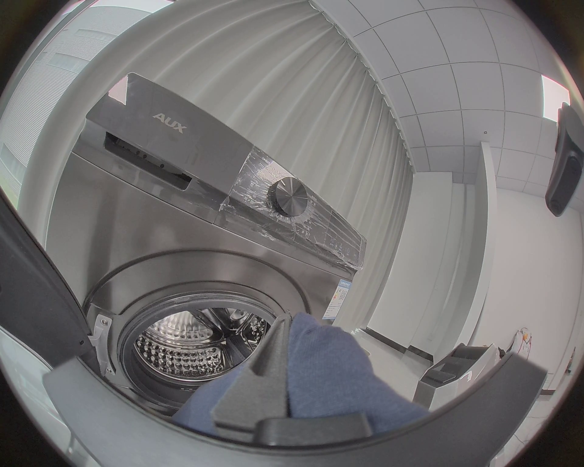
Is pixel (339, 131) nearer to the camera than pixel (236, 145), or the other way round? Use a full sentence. Pixel (236, 145) and pixel (339, 131) differ in depth, and the closer of them is pixel (236, 145).
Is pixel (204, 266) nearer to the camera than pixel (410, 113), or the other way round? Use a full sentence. Pixel (410, 113) and pixel (204, 266) differ in depth, and the closer of them is pixel (204, 266).
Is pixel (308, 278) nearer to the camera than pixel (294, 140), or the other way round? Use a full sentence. Pixel (294, 140) and pixel (308, 278) differ in depth, and the closer of them is pixel (308, 278).
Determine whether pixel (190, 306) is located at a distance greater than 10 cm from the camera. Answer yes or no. Yes.
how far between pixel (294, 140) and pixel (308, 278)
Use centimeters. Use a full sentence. Going straight from pixel (294, 140) to pixel (308, 278) covers 79.3 cm.
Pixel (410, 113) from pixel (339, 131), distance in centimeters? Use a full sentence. The estimated distance from pixel (339, 131) to pixel (410, 113) is 160.5 cm.
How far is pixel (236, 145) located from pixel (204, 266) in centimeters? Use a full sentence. Measured in 3D, the distance from pixel (236, 145) to pixel (204, 266) is 16.5 cm.
